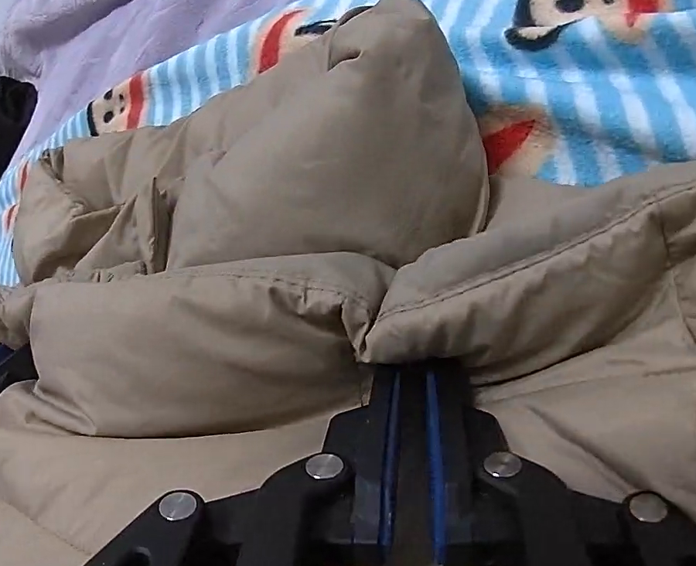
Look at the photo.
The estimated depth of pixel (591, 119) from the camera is 119 mm.
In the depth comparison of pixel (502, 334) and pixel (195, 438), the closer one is pixel (502, 334).
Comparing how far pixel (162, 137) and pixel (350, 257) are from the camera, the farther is pixel (162, 137).
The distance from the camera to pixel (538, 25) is 140 mm.
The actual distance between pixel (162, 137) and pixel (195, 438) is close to 131 mm.
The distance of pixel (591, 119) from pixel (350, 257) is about 82 mm.
